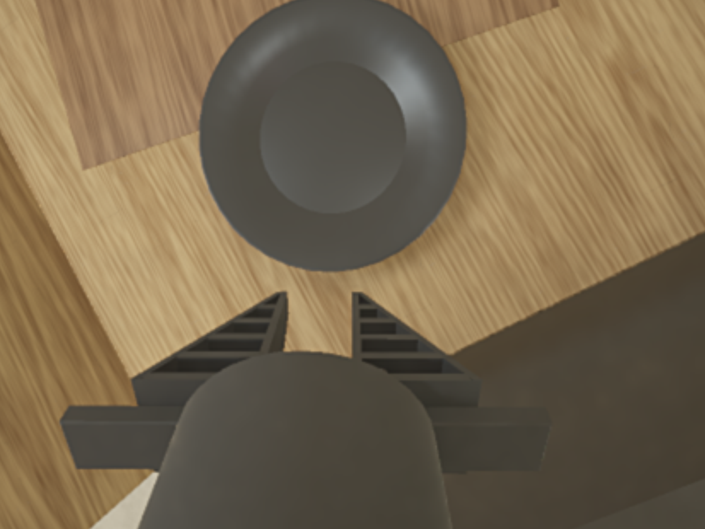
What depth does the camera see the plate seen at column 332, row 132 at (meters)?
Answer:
0.369 m.
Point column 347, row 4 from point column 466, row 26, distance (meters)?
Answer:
0.085 m.
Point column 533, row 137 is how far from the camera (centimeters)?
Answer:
34.8 cm.
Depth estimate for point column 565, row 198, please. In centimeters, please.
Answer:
34.8 cm.
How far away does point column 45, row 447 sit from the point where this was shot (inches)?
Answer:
20.0 in.
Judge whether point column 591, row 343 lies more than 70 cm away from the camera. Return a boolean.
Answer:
False
